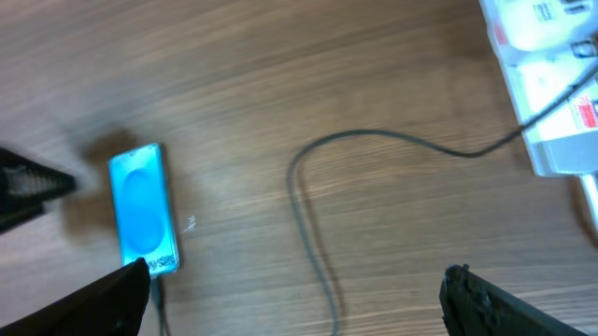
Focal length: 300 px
How big is the phone along its longest side? A rough figure will do. Don't use digits.

fourteen centimetres

